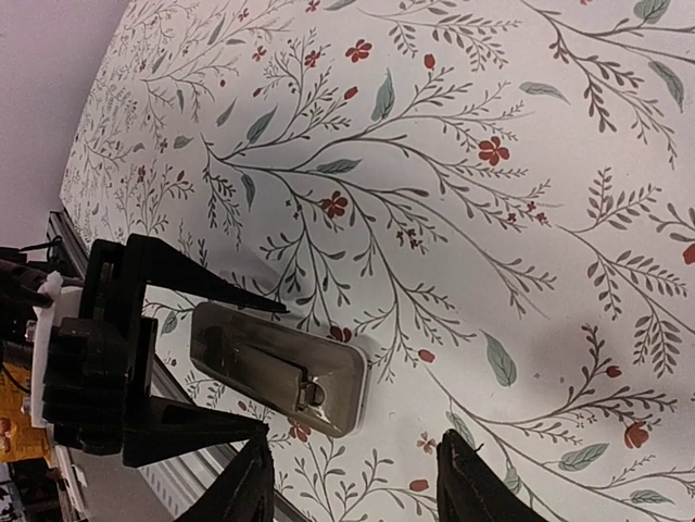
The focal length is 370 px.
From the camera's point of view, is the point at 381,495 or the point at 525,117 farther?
the point at 381,495

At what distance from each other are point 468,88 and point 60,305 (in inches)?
8.92

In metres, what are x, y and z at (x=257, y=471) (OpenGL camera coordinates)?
(-0.022, -0.051, -0.078)

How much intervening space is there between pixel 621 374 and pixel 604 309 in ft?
0.096

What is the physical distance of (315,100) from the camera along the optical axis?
213mm

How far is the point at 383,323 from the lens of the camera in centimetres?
18.1

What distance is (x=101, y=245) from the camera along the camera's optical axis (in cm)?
14.8

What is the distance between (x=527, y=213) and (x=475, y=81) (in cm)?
7.1

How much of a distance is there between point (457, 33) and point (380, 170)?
0.087m

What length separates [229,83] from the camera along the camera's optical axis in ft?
0.860

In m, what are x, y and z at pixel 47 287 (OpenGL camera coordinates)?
(-0.149, -0.014, -0.141)

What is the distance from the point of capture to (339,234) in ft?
0.650

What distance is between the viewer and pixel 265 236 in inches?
8.92

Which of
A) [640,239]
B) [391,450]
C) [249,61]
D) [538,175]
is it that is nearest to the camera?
[640,239]

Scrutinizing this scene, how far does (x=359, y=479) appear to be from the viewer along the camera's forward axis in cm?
18.2

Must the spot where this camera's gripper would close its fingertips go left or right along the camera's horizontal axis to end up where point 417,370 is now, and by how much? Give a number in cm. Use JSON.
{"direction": "right", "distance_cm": 3.1}

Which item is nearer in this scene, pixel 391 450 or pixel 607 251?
pixel 607 251

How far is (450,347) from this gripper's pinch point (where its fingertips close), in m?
0.083

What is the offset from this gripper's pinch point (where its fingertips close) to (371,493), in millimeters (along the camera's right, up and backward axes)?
(11, -77, -84)

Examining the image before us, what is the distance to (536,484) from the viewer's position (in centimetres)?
13.4

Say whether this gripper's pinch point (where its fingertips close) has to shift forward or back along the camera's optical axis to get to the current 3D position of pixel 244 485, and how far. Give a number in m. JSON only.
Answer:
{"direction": "back", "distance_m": 0.026}

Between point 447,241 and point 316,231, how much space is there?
7.5 cm

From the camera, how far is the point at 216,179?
0.845 feet

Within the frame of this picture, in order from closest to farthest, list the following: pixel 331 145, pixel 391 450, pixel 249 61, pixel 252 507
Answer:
pixel 252 507 < pixel 391 450 < pixel 331 145 < pixel 249 61

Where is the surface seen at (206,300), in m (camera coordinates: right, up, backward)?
(-0.104, -0.031, -0.256)

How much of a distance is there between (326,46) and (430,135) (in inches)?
4.00

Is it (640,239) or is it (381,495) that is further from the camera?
(381,495)
